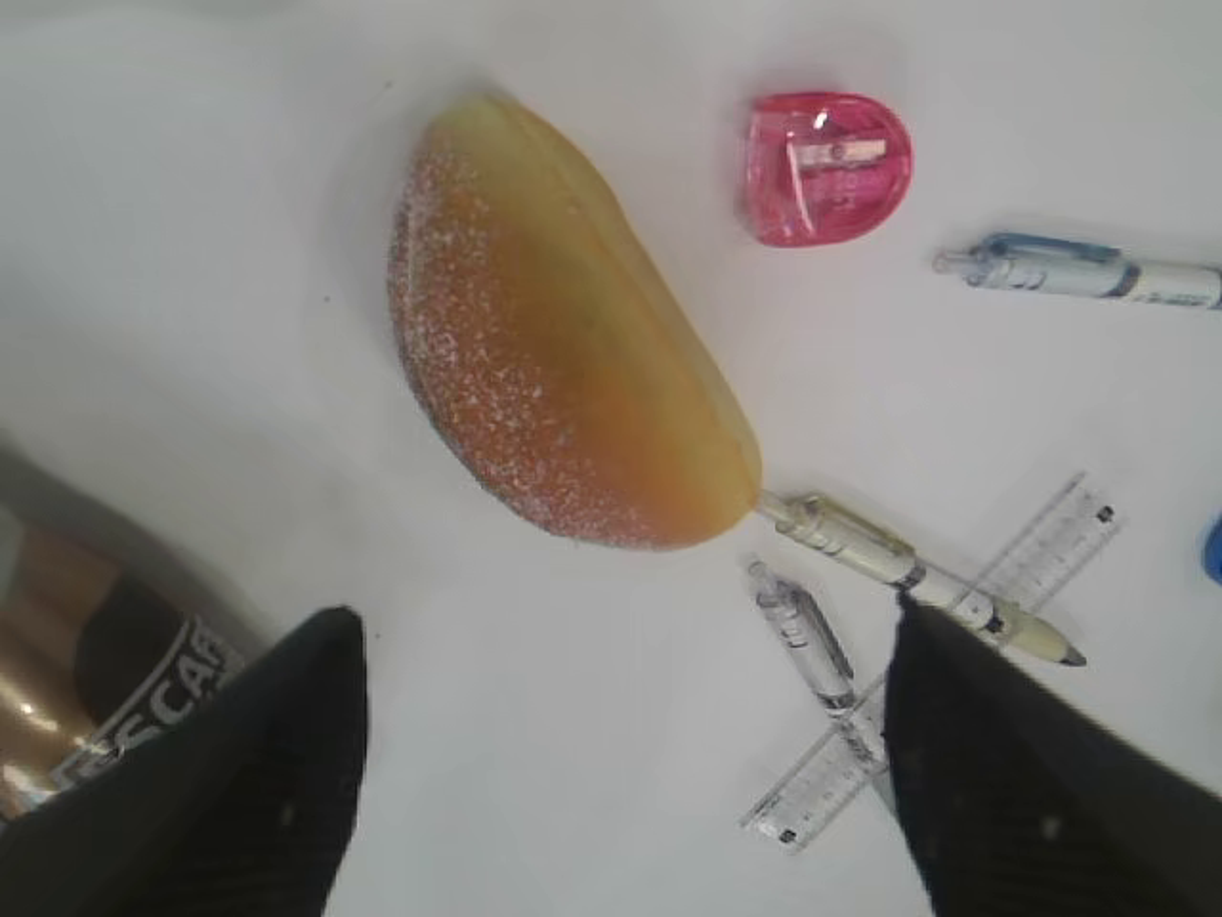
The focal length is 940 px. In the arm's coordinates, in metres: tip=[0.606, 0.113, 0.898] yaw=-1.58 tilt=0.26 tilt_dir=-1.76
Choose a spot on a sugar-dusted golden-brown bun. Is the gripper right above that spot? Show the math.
Sugar-dusted golden-brown bun: pixel (562, 373)
Going straight down, the gripper lands at: (532, 440)
Error right in the image: about 0.006 m
Error up in the image: about 0.013 m
Image right, in the arm's axes = (cos(yaw), sin(yaw)) = (cos(-1.58), sin(-1.58)) = (-0.009, -1.000)
Image up, in the arm's axes = (-sin(yaw), cos(yaw)) = (1.000, -0.009)
Move = error right * image right + error up * image up = 0.006 * (-0.009, -1.000) + 0.013 * (1.000, -0.009) = (0.013, -0.006) m
New position = tip + move = (0.606, 0.113) + (0.013, -0.006) = (0.619, 0.107) m
Length of the move = sqrt(0.013^2 + (-0.006)^2) = 0.014 m
Lined up (within 0.02 m)? 0.014 < 0.02, so yes
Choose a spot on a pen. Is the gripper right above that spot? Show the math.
Pen: pixel (1012, 258)
Going straight down, the gripper lands at: (532, 440)
Error right in the image: about 0.143 m
Error up in the image: about 0.016 m
Image right, in the arm's axes = (cos(yaw), sin(yaw)) = (cos(-1.58), sin(-1.58)) = (-0.009, -1.000)
Image up, in the arm's axes = (-sin(yaw), cos(yaw)) = (1.000, -0.009)
Move = error right * image right + error up * image up = 0.143 * (-0.009, -1.000) + 0.016 * (1.000, -0.009) = (0.015, -0.143) m
New position = tip + move = (0.606, 0.113) + (0.015, -0.143) = (0.621, -0.030) m
Length of the move = sqrt(0.015^2 + (-0.143)^2) = 0.144 m
Lined up (within 0.02 m)? 0.144 >= 0.02, so no
